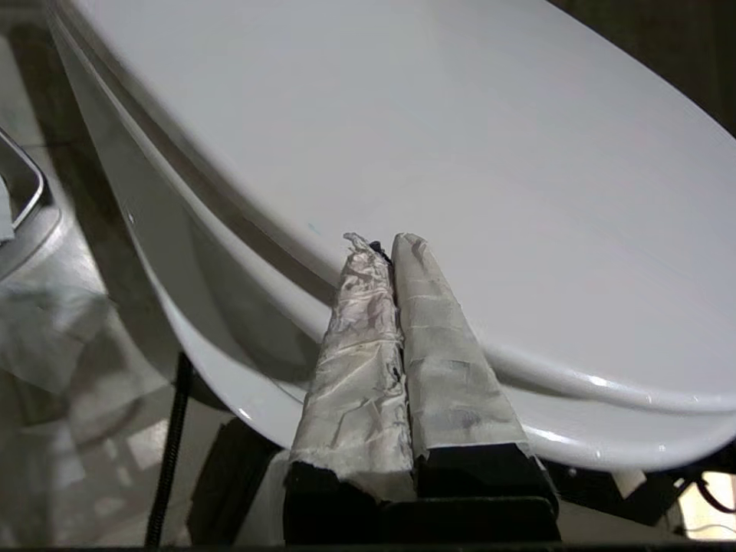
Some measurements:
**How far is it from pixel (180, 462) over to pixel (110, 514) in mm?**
129

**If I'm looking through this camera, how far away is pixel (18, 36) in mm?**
742

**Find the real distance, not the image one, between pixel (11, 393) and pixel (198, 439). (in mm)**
298

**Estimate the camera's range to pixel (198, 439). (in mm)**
857

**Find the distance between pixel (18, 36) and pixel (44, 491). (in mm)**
706

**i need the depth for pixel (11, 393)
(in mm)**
722

